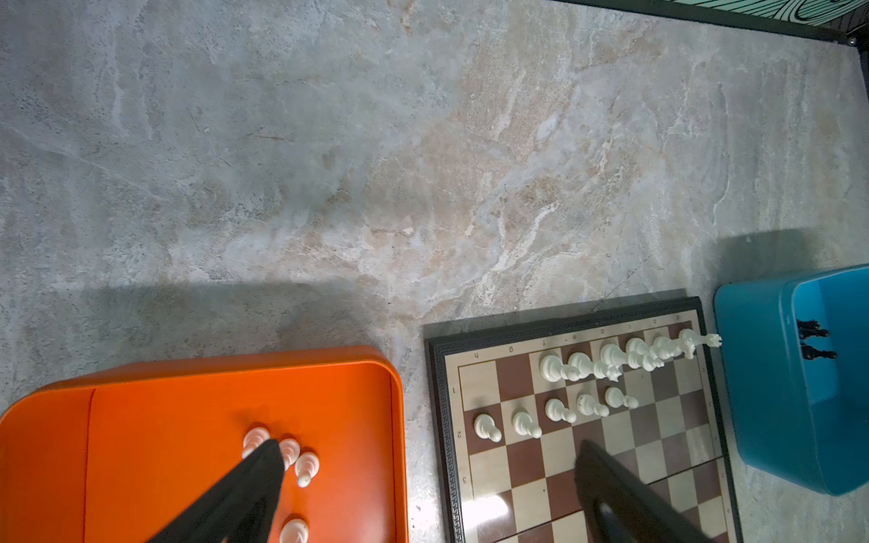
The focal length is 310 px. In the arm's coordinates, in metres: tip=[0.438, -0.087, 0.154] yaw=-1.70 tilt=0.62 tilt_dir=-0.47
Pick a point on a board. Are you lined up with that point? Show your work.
Board: at (511, 500)
Spot straight below the gripper: (380, 374)
Error right in the picture ≈ 0.101 m
Error up in the picture ≈ -0.092 m
Picture right, in the arm's axes = (cos(yaw), sin(yaw)) = (cos(-1.70), sin(-1.70)) = (-0.129, -0.992)
Picture up, in the arm's axes = (-sin(yaw), cos(yaw)) = (0.992, -0.129)
Move = error right * picture right + error up * picture up = 0.101 * (-0.129, -0.992) + (-0.092) * (0.992, -0.129) = (-0.104, -0.088) m
Target = tip + move = (0.438, -0.087) + (-0.104, -0.088) = (0.334, -0.175) m
Distance to move = sqrt((-0.104)^2 + (-0.088)^2) = 0.136 m
Lined up (within 0.02 m)? 0.136 >= 0.02, so no
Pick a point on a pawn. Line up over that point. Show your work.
Pawn: at (309, 462)
Spot straight below the gripper: (380, 374)
Error right in the picture ≈ -0.048 m
Error up in the picture ≈ -0.051 m
Picture right, in the arm's axes = (cos(yaw), sin(yaw)) = (cos(-1.70), sin(-1.70)) = (-0.129, -0.992)
Picture up, in the arm's axes = (-sin(yaw), cos(yaw)) = (0.992, -0.129)
Move = error right * picture right + error up * picture up = -0.048 * (-0.129, -0.992) + (-0.051) * (0.992, -0.129) = (-0.044, 0.054) m
Target = tip + move = (0.438, -0.087) + (-0.044, 0.054) = (0.394, -0.033) m
Distance to move = sqrt((-0.044)^2 + 0.054^2) = 0.070 m
Lined up already (within 0.02 m)? 0.070 >= 0.02, so no
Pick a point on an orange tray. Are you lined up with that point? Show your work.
Orange tray: at (119, 442)
Spot straight below the gripper: (380, 374)
Error right in the picture ≈ -0.159 m
Error up in the picture ≈ -0.031 m
Picture right, in the arm's axes = (cos(yaw), sin(yaw)) = (cos(-1.70), sin(-1.70)) = (-0.129, -0.992)
Picture up, in the arm's axes = (-sin(yaw), cos(yaw)) = (0.992, -0.129)
Move = error right * picture right + error up * picture up = -0.159 * (-0.129, -0.992) + (-0.031) * (0.992, -0.129) = (-0.010, 0.162) m
Target = tip + move = (0.438, -0.087) + (-0.010, 0.162) = (0.428, 0.075) m
Distance to move = sqrt((-0.010)^2 + 0.162^2) = 0.162 m
Lined up (within 0.02 m)? 0.162 >= 0.02, so no
